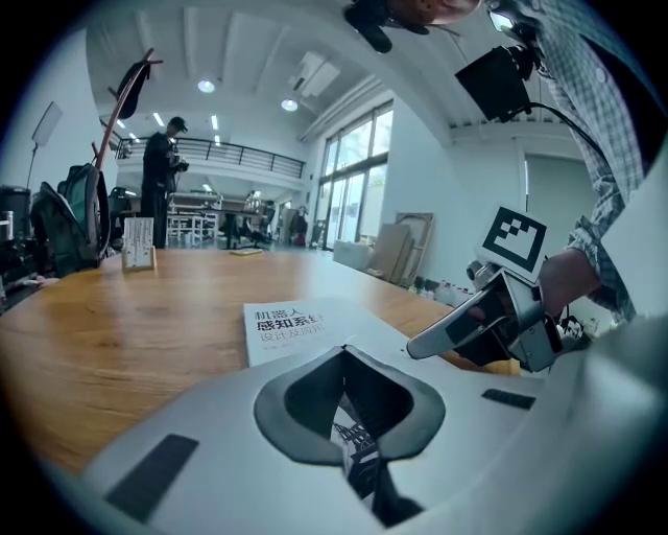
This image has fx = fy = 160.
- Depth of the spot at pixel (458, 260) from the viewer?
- 1.90 meters
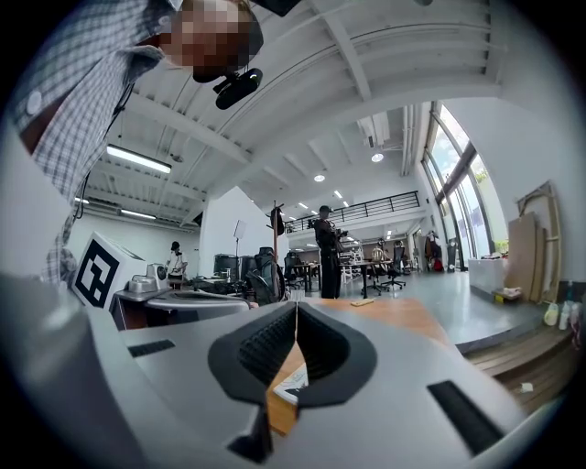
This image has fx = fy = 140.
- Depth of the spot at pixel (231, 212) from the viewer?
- 3.58 meters
